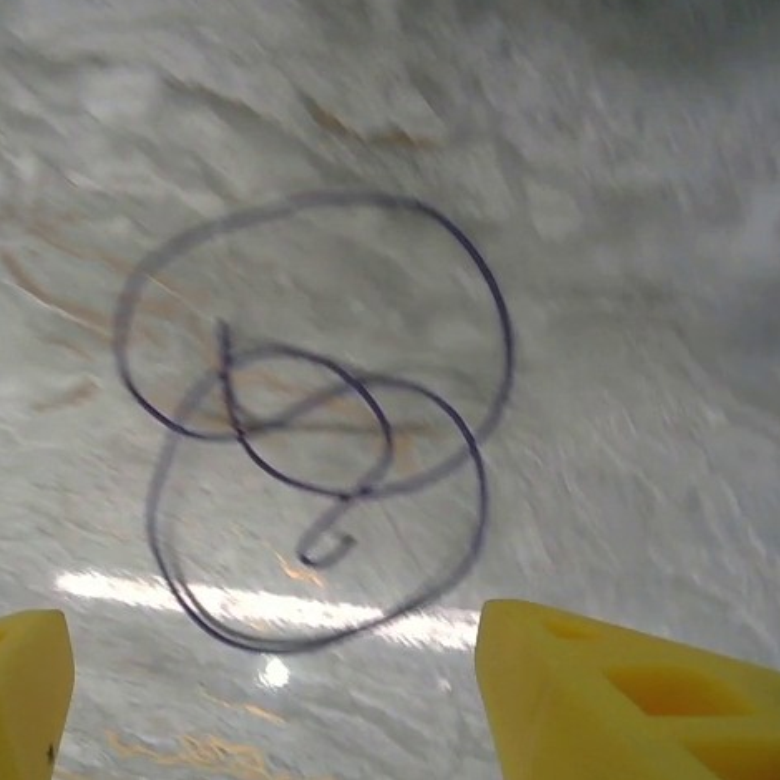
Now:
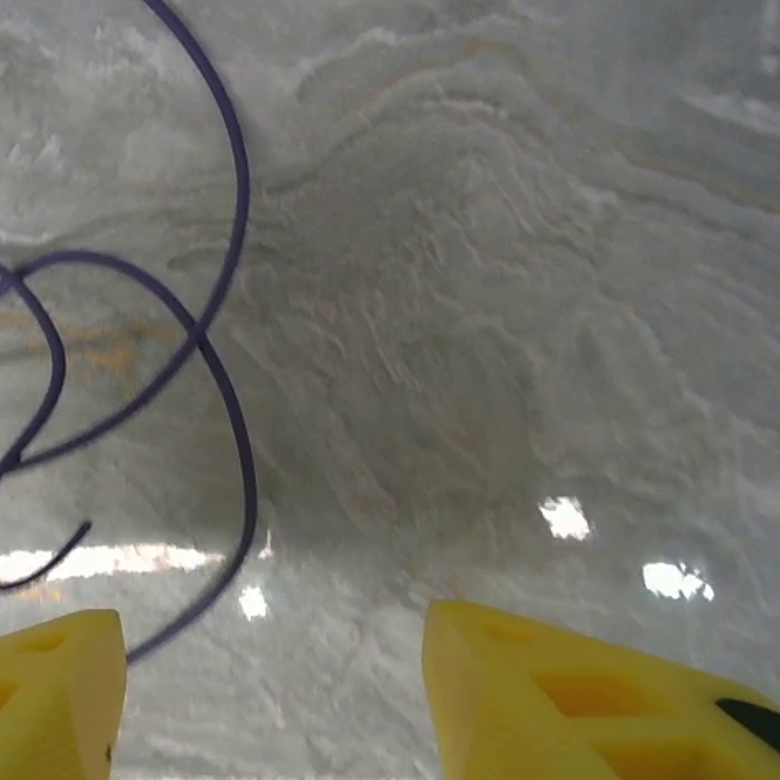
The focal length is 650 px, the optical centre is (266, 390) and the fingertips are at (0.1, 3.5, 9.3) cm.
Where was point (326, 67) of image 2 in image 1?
[567, 311]
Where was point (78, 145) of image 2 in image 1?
[412, 321]
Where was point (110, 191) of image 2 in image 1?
[424, 351]
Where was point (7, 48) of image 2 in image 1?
[384, 263]
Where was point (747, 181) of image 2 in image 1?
out of view
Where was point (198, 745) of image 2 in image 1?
[382, 702]
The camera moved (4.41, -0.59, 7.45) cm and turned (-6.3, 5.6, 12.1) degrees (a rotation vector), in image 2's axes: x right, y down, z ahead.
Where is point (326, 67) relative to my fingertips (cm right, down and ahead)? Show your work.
In image 1: (567, 311)
Lens distortion: small
With the camera's turn undone = (567, 311) rotated by (6.3, -5.6, -12.1) degrees = (470, 188)
Shift in x = 470 - 326 = 144 px
Pixels from centre = 470 - 266 = 204 px
Depth = (focal length * move right - pixels from centre * move ahead) / shift = (650 * 4.41 - 204 * 7.45) / 144 = (2866.5 - 1519.8) / 144 = 1346.7 / 144 = 9.4 cm
Right of the camera = (x - centre x) * depth / focal length = (326 - 266) * 9.4 / 650 = 0.9 cm
Down from the camera = (y - centre y) * depth / focal length = (67 - 390) * 9.4 / 650 = -4.7 cm
From the fingertips = (right, down, depth) - fingertips = (0.9, -4.7, 9.4) - (0.1, 3.5, 9.3) = (0.8, -8.2, 0.1) cm
Is that point where the fingertips would close? no
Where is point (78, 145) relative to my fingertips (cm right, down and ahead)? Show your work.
In image 1: (412, 321)
Lens distortion: small
With the camera's turn undone = (412, 321) rotated by (6.3, -5.6, -12.1) degrees = (324, 227)
Shift in x = 324 - 78 = 246 px
Pixels from centre = 324 - 266 = 58 px
Depth = (focal length * move right - pixels from centre * move ahead) / shift = (650 * 4.41 - 58 * 7.45) / 246 = (2866.5 - 432.1) / 246 = 2434.4 / 246 = 9.9 cm
Right of the camera = (x - centre x) * depth / focal length = (78 - 266) * 9.9 / 650 = -2.9 cm
Down from the camera = (y - centre y) * depth / focal length = (145 - 390) * 9.9 / 650 = -3.7 cm
From the fingertips = (right, down, depth) - fingertips = (-2.9, -3.7, 9.9) - (0.1, 3.5, 9.3) = (-3.0, -7.2, 0.6) cm
Is that point where the fingertips would close? no
